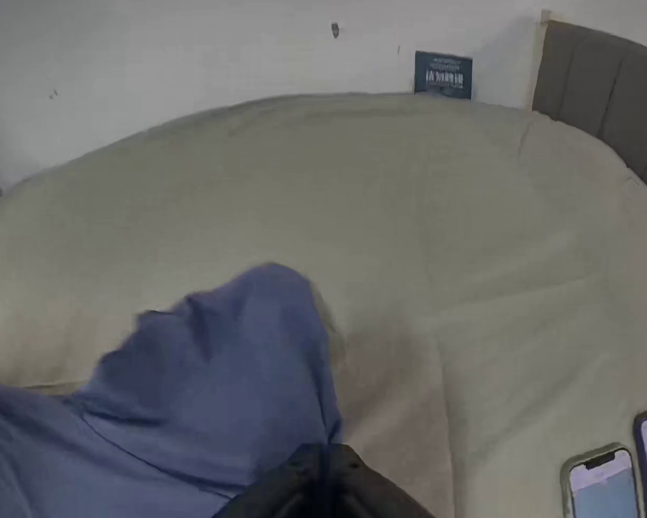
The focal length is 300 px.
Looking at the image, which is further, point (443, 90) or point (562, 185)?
point (443, 90)

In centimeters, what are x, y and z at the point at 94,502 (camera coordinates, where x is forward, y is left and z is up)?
(11.6, 16.2, -15.5)

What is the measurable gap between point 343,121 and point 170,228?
14.50 inches

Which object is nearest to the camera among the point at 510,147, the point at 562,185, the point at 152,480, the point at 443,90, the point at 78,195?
the point at 152,480

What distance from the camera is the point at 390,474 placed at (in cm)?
13.9

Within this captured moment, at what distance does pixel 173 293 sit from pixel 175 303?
0.013 m

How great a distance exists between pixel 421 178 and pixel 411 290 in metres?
0.179

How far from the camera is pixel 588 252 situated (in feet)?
0.790

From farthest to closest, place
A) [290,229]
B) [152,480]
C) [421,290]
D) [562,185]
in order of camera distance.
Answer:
1. [562,185]
2. [290,229]
3. [421,290]
4. [152,480]

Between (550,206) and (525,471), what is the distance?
300 mm

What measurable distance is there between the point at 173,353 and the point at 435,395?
0.602 feet

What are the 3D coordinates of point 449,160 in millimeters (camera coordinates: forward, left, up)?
(388, -172, 143)

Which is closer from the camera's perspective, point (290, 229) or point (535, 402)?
point (535, 402)

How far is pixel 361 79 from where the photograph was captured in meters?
0.799

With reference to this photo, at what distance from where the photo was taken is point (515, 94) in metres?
0.765

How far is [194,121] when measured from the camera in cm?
69.2

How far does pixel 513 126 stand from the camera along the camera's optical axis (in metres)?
0.518

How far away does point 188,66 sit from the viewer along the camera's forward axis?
2.442ft

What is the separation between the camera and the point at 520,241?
0.851 feet

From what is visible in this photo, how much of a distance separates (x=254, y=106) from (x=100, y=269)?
593 mm

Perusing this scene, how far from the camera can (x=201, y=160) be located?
1.524ft

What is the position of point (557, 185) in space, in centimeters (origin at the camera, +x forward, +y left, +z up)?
(33.1, -31.8, 11.8)

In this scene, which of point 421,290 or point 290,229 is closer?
point 421,290
